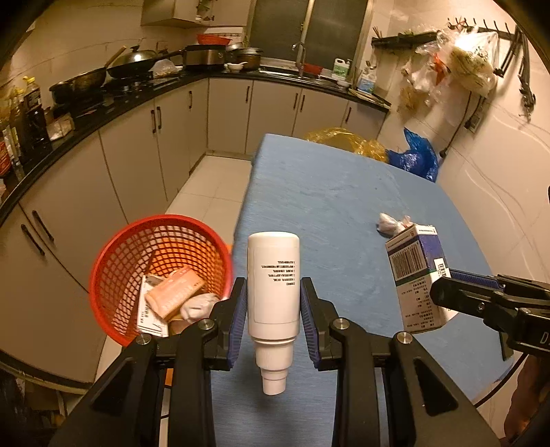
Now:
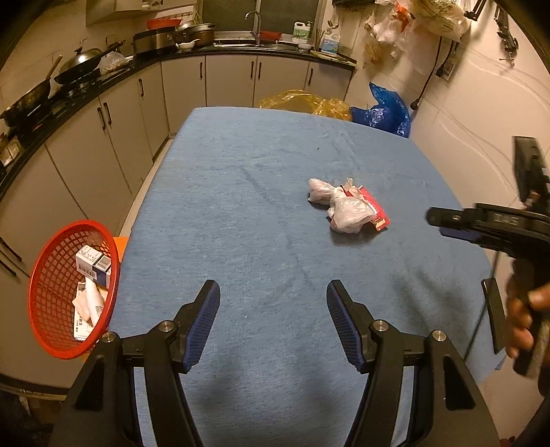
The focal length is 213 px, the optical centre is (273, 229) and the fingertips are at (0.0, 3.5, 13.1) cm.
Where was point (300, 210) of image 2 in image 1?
[372, 236]
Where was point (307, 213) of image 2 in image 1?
[377, 240]
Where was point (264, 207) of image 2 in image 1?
[346, 231]
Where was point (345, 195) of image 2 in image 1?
[405, 229]
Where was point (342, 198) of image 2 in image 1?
[404, 231]
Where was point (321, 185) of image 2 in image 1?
[389, 219]
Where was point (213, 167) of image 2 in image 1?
[301, 191]
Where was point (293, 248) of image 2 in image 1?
[372, 264]
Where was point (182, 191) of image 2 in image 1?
[279, 207]
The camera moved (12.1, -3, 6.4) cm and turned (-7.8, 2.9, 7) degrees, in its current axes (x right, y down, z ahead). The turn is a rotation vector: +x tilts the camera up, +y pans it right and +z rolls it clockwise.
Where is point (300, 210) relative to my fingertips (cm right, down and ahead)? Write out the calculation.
In image 1: (372, 236)
Lens distortion: too large to triangulate
Estimated depth: about 30.3 cm
Right of the camera = (x - centre x) * depth / focal length = (300 - 273) * 30.3 / 213 = 3.8 cm
Down from the camera = (y - centre y) * depth / focal length = (210 - 229) * 30.3 / 213 = -2.7 cm
Offset = (right, down, depth) - fingertips = (3.8, -2.7, 30.3) - (0.0, 3.5, 13.1) = (3.8, -6.2, 17.2) cm
Between the fingers? no
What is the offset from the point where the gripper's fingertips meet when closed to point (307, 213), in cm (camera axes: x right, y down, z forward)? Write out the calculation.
In image 1: (377, 240)
Lens distortion: too large to triangulate
Estimated depth: about 30.0 cm
Right of the camera = (x - centre x) * depth / focal length = (307 - 273) * 30.0 / 213 = 4.8 cm
Down from the camera = (y - centre y) * depth / focal length = (213 - 229) * 30.0 / 213 = -2.3 cm
Offset = (right, down, depth) - fingertips = (4.8, -2.3, 30.0) - (0.0, 3.5, 13.1) = (4.8, -5.8, 16.9) cm
Between the fingers? no
